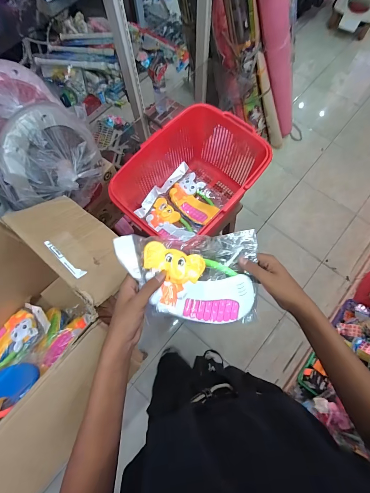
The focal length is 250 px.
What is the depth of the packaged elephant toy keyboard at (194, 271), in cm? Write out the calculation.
Endpoints: (115, 254), (257, 249)
Real size ≈ 24.0 cm
Size in pixels = √((257 - 115)² + (254 - 249)²) = 142 px
Distance = focal length × real size / size in pixels = 250 × 24.0 / 142 = 42.3 cm
